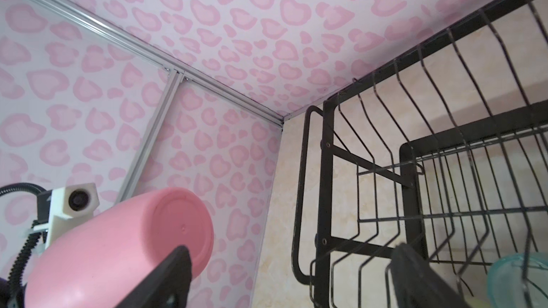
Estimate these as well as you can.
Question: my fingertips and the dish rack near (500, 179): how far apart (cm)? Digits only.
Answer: 37.5

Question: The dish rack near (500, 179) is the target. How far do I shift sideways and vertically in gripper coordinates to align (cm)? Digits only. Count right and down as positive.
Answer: [29.5, 12.5]

